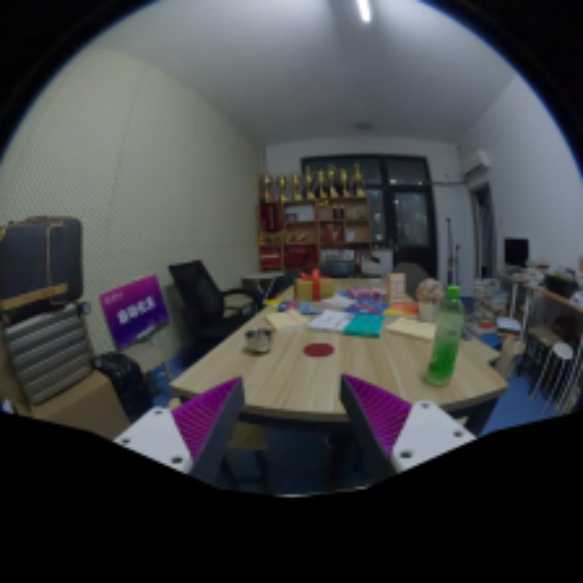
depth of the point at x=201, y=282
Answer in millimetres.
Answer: I'd estimate 1851 mm.
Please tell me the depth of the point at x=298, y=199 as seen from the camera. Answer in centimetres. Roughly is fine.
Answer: About 351 cm.
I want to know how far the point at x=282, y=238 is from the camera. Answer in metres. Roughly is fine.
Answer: I'd estimate 3.65 m.
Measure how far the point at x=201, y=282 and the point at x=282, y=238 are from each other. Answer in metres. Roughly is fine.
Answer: approx 2.06 m
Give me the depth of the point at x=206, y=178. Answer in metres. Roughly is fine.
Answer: About 2.18 m from the camera.
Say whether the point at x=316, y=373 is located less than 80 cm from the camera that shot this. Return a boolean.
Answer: true
